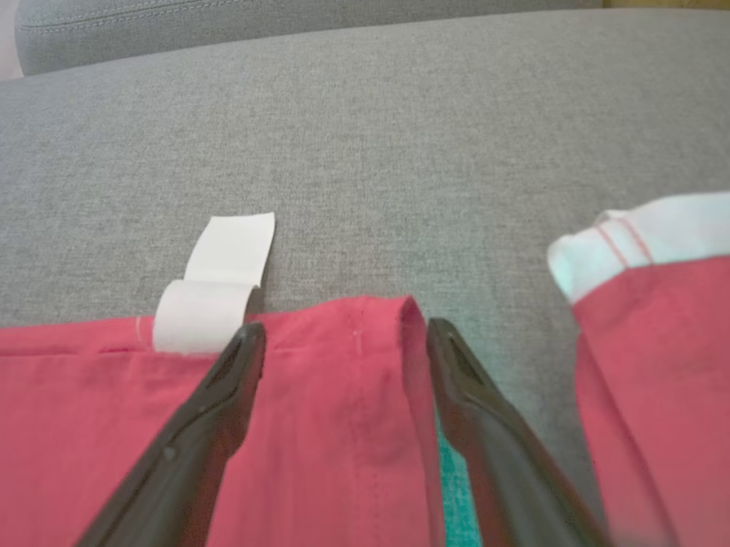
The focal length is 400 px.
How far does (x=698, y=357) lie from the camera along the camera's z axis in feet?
0.236

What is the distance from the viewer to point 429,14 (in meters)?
0.329

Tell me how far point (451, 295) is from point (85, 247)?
0.134 m

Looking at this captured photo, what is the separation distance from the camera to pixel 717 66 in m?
0.193

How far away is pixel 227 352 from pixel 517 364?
0.079 metres

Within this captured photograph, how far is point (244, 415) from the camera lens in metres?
0.083

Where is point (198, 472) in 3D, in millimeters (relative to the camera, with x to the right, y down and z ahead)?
(-28, 34, 65)

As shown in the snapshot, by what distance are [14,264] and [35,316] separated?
2.9 cm

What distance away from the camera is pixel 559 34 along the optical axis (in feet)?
0.697

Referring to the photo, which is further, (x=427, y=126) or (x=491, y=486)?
(x=427, y=126)

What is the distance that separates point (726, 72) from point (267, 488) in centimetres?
25.6

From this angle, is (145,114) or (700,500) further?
(145,114)

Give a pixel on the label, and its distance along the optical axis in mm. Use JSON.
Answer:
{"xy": [217, 291], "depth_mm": 117}

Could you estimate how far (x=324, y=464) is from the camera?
0.326 ft

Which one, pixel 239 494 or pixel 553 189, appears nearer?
pixel 239 494

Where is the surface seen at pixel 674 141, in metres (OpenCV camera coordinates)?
(0.118, -0.050, 0.161)

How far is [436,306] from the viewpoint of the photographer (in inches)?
4.93

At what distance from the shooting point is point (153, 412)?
0.109 meters
